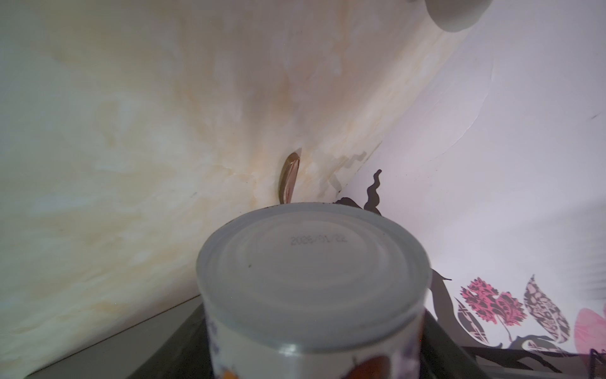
> Does the camera see point (x=235, y=209) at a greater distance than point (x=439, y=296)?
nope
> Between point (x=94, y=305) and point (x=439, y=296), what's the distance in inches? Round it. Spell it out.
twenty-one inches
> For this image, determine the depth of point (x=207, y=102). (Unit: inches) Round it. Spell it out.
three inches
> camera distance: point (x=555, y=120) less than point (x=318, y=51)?
nope
